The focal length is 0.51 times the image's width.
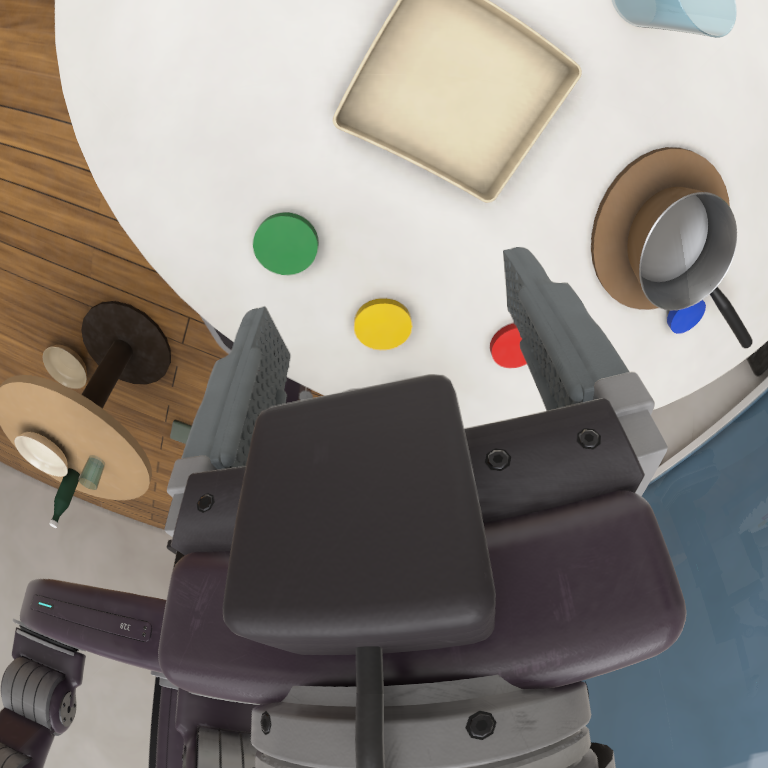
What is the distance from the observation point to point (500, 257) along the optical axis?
418 millimetres

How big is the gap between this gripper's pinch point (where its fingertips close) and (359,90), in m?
0.267

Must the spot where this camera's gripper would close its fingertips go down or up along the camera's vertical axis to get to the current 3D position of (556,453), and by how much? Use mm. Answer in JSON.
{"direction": "down", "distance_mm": 44}

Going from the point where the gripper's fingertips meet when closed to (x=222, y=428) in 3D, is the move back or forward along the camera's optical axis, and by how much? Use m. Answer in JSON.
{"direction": "back", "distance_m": 0.048}

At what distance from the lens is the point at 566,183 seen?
0.352 meters

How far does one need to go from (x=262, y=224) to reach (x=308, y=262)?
0.065 meters

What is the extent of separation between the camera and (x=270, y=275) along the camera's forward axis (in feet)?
1.393

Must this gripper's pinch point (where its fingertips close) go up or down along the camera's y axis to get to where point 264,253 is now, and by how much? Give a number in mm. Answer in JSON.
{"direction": "up", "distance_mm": 107}

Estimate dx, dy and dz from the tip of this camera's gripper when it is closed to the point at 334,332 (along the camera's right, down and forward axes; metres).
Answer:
(-0.064, -0.032, 0.331)

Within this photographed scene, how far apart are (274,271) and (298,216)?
0.224ft

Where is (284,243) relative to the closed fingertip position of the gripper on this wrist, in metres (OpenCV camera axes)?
(-0.106, -0.115, 0.231)

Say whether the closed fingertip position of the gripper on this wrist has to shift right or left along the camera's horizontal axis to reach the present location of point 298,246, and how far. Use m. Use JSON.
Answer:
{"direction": "left", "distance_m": 0.091}

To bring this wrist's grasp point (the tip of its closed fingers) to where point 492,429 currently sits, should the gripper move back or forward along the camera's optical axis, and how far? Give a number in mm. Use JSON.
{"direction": "back", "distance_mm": 82}

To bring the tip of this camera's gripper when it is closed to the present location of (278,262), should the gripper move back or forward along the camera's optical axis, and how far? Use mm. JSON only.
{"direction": "forward", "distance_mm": 246}

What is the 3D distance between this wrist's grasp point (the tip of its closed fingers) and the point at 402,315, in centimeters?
30.7

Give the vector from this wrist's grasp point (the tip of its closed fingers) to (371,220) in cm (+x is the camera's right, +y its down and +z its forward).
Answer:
(-1.5, -13.7, 23.0)

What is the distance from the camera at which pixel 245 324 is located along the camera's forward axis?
144 millimetres

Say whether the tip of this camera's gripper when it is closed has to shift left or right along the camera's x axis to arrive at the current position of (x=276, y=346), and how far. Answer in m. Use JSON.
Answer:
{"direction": "left", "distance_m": 0.046}

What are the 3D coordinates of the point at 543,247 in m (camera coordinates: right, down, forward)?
(0.182, -0.156, 0.408)

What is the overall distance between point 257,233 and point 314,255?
65 mm
